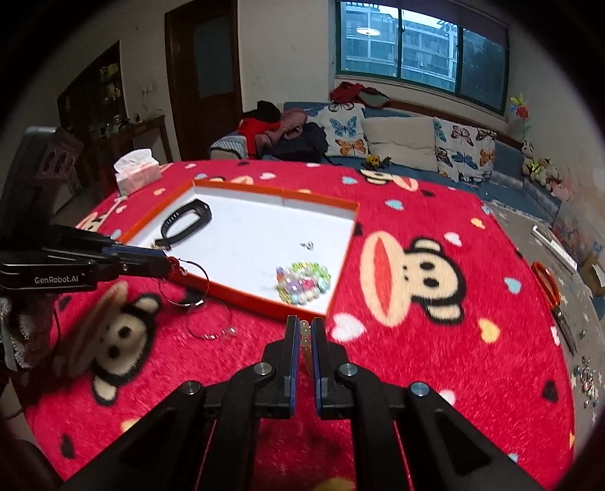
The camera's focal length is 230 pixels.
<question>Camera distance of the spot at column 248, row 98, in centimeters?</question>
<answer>Its depth is about 168 centimeters.</answer>
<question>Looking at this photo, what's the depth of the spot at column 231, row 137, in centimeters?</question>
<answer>That's 127 centimeters.</answer>
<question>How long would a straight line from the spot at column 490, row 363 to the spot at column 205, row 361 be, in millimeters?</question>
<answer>They're about 269 millimeters apart.</answer>
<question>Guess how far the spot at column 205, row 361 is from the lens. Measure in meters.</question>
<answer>Its depth is about 0.18 meters.</answer>
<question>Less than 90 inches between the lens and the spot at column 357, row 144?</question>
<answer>yes</answer>
